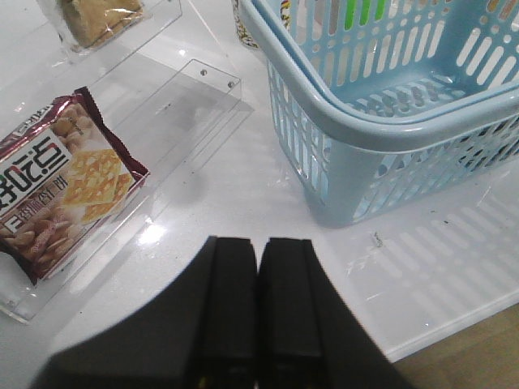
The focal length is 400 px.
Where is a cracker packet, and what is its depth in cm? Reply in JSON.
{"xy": [69, 174], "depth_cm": 35.6}
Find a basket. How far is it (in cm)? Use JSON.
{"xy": [395, 93], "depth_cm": 51.6}
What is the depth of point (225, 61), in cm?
57.1
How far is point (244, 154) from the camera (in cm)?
47.2
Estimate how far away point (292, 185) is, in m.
0.445
